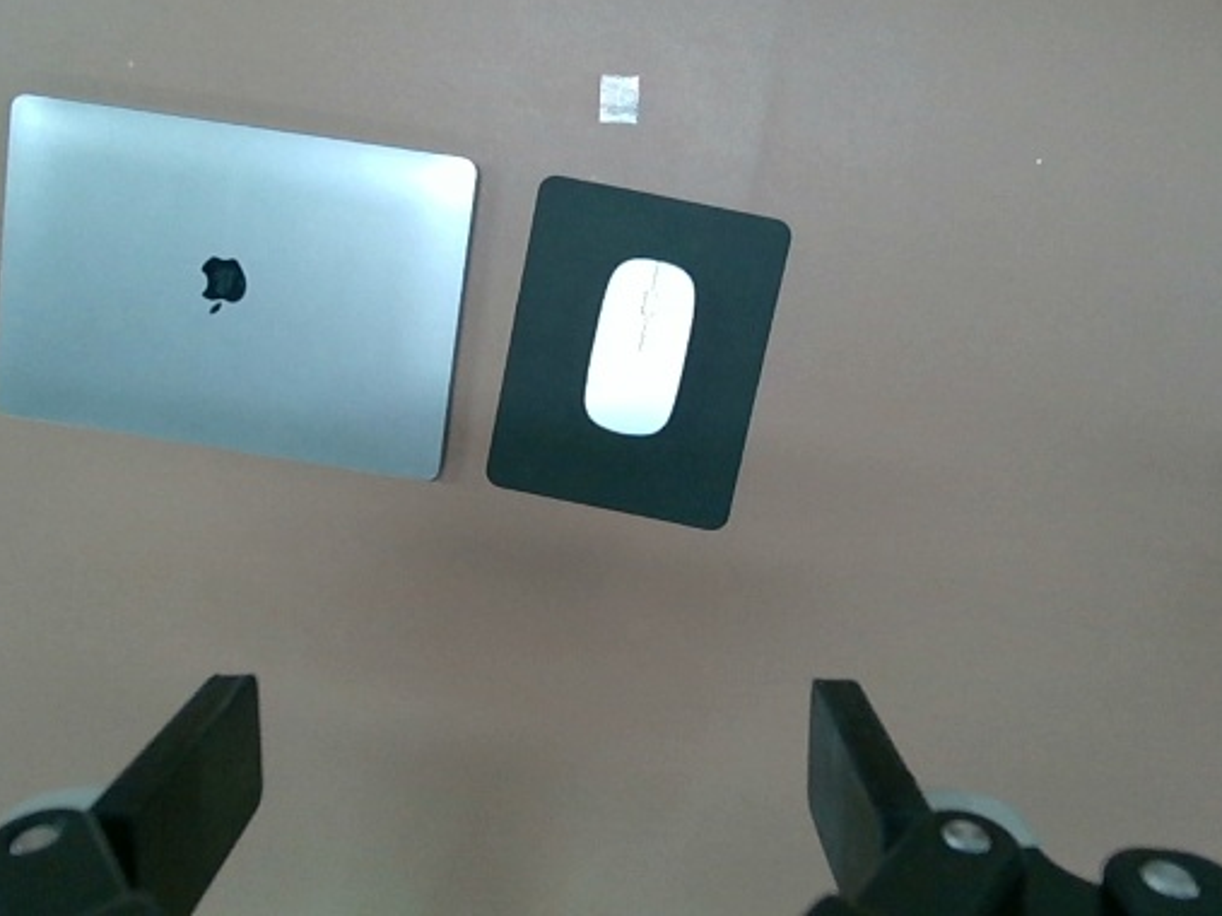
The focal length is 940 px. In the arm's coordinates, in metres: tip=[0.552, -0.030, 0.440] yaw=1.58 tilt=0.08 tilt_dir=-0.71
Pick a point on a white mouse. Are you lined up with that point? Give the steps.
White mouse: at (649, 295)
Going straight down, the gripper lands at: (618, 339)
Error right in the image ≈ 0.020 m
Error up in the image ≈ 0.029 m
Image right, in the arm's axes = (cos(yaw), sin(yaw)) = (cos(1.58), sin(1.58)) = (-0.009, 1.000)
Image up, in the arm's axes = (-sin(yaw), cos(yaw)) = (-1.000, -0.009)
Move = error right × image right + error up × image up = 0.020 × (-0.009, 1.000) + 0.029 × (-1.000, -0.009) = (-0.029, 0.020) m
Target = tip + move = (0.552, -0.030) + (-0.029, 0.020) = (0.523, -0.010) m
Distance to move = √((-0.029)² + 0.020²) = 0.035 m
Lined up (within 0.02 m)? 0.035 ≥ 0.02, so no
